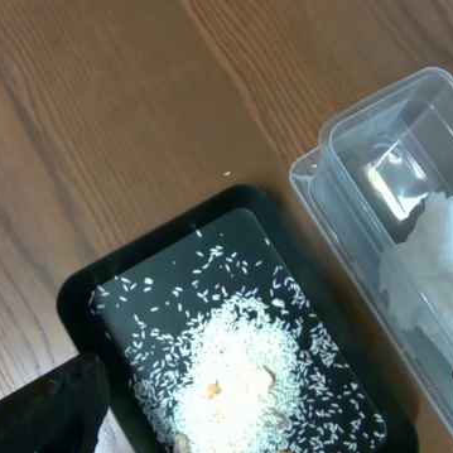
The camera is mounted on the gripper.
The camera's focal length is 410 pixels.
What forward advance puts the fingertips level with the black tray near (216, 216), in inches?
10.8in
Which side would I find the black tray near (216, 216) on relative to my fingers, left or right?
left
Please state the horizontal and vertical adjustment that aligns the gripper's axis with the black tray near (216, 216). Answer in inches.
left by 2.3in, down by 3.3in
